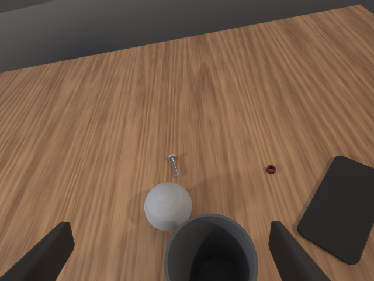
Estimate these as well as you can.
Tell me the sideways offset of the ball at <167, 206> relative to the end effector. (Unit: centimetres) 1.8 centimetres to the left.
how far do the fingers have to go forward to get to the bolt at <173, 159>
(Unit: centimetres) 28.3 centimetres.
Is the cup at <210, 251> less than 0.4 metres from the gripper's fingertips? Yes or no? Yes.
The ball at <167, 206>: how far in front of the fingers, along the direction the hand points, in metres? 0.158 metres.
